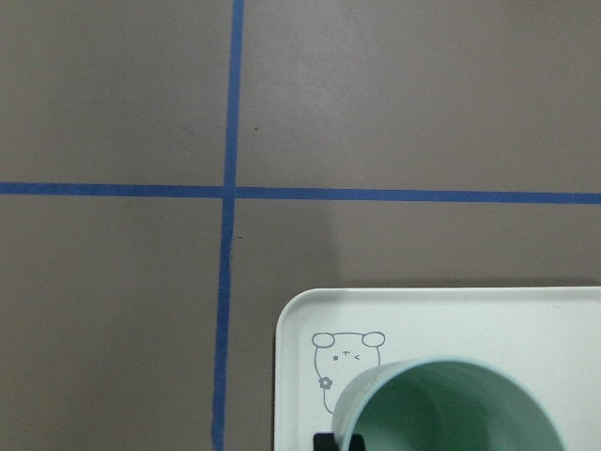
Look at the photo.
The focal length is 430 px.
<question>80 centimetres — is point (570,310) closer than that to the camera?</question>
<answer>Yes.</answer>
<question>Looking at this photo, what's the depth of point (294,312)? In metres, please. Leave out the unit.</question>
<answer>0.349</answer>
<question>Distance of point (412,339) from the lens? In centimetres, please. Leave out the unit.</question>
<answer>35.8</answer>
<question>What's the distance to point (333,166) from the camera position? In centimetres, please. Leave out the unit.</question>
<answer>37.4</answer>
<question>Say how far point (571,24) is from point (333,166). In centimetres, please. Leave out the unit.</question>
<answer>27.6</answer>
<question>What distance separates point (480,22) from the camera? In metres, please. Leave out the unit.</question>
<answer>0.407</answer>
